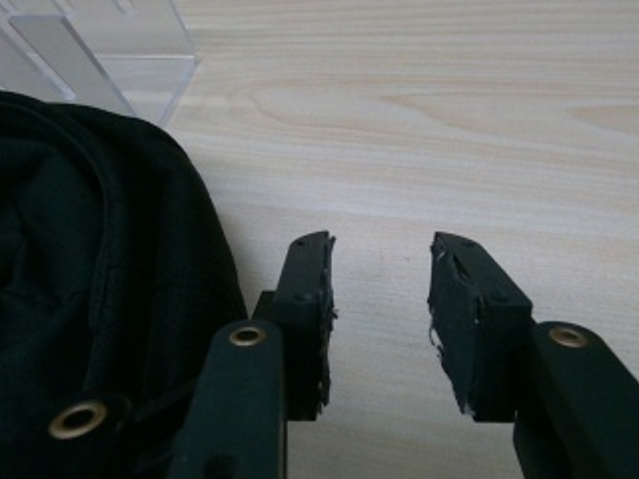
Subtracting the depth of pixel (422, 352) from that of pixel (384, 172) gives 44 millimetres.
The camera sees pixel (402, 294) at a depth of 164 millimetres.
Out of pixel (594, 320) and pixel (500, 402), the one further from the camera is pixel (594, 320).
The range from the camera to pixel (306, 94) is 231 millimetres.
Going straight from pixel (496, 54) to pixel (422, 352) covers 163 millimetres.
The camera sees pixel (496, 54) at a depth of 221 millimetres.
